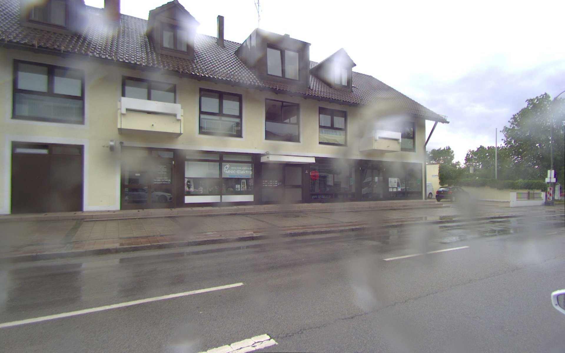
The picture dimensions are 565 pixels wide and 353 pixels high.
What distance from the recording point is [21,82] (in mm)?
10930

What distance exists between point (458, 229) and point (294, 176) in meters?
9.39

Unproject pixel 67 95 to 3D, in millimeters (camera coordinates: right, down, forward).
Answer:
(-8614, -3186, 11507)

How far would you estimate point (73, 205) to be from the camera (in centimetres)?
1153

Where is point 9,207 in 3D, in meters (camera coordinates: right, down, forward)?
(-10.10, 1.02, 10.63)

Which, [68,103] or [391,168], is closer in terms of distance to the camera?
[68,103]

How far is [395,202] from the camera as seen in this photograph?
1825cm

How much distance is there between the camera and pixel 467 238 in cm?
800

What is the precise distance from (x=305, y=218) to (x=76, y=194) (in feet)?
30.3

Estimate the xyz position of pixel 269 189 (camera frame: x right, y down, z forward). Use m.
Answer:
(-0.85, 0.56, 15.77)

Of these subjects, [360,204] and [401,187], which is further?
[401,187]

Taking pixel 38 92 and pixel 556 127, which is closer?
pixel 38 92

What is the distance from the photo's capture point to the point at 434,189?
1144 inches

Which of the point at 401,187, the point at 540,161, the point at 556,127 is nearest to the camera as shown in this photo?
the point at 401,187

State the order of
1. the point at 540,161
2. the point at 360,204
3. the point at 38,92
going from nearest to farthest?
the point at 38,92 < the point at 360,204 < the point at 540,161

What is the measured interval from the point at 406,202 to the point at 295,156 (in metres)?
8.48

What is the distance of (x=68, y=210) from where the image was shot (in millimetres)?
11350

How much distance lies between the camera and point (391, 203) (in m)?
18.2

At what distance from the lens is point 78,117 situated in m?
11.7

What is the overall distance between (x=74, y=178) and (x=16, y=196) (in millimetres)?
1870

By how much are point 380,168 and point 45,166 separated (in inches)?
711

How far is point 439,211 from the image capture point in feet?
52.9

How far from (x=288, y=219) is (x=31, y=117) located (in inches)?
407
